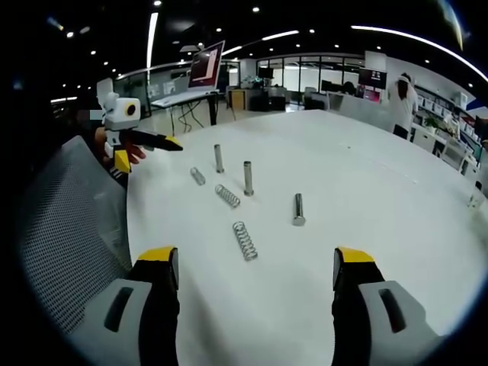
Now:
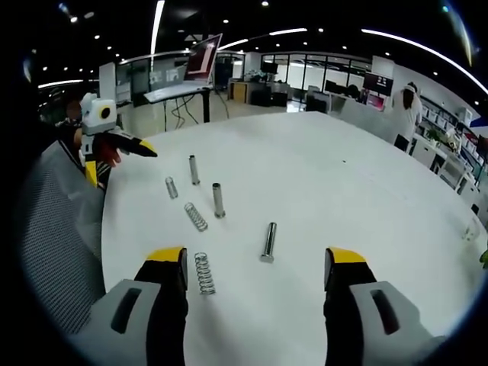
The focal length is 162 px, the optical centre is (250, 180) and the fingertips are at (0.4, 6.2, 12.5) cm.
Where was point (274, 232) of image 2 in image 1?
[301, 200]
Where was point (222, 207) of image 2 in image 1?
[251, 185]
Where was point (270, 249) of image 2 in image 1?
[300, 212]
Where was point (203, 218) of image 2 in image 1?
[235, 195]
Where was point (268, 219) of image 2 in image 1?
[292, 193]
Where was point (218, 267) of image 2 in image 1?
[256, 234]
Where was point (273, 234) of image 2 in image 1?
[301, 201]
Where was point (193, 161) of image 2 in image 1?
[218, 149]
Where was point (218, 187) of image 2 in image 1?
[249, 164]
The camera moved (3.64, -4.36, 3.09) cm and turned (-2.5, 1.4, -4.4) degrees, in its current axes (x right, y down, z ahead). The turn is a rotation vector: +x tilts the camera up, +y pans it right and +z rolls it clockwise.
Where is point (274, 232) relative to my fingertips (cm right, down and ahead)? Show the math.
In image 1: (301, 200)
Lens distortion: small
Corrected for the turn = (301, 200) rotated by (2.5, -1.4, 4.4) degrees = (295, 196)
Shift in y = 196 − 232 = -36 px
Pixels from centre = 196 − 180 = 16 px
Depth = (focal length × move down − pixels from centre × move ahead) / shift = (162 × (-4.36) − 16 × 3.09) / (-36) = (-706.32 − 49.44) / (-36) = -755.76 / (-36) = 21.0 cm
Right of the camera ≈ 3.3 cm
Down from the camera ≈ 7.1 cm
From the fingertips = (right, down, depth) − fingertips = (3.3, 7.1, 21.0) − (0.4, 6.2, 12.5) = (2.9, 0.9, 8.5) cm
Between the fingers? no
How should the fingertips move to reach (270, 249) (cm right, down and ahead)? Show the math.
In image 1: (300, 212)
Lens distortion: too large to triangulate
Estimated depth ≈ 18.7 cm
Right of the camera ≈ 2.4 cm
Down from the camera ≈ 8.7 cm
From the fingertips = (right, down, depth) − fingertips = (2.4, 8.7, 18.7) − (0.4, 6.2, 12.5) = (2.0, 2.5, 6.2) cm
Between the fingers? no
